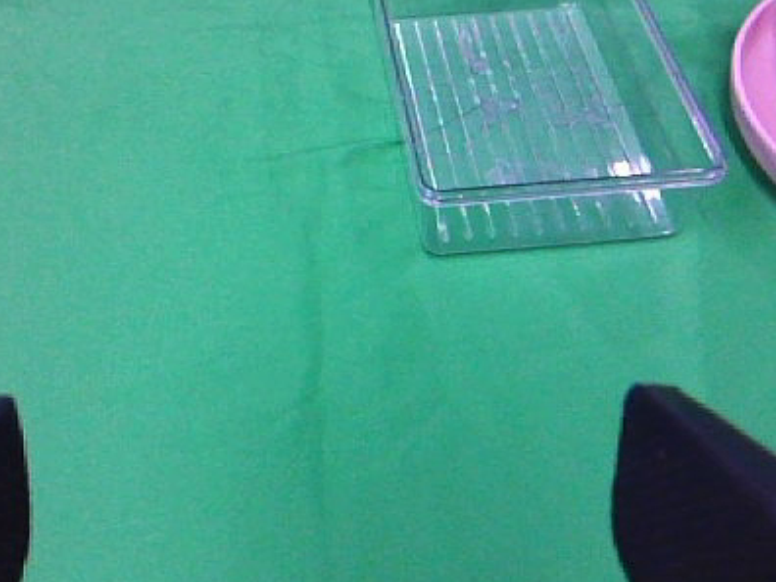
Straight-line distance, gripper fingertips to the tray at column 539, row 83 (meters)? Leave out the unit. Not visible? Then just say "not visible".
0.430
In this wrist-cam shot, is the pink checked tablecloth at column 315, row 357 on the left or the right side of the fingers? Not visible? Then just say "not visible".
not visible
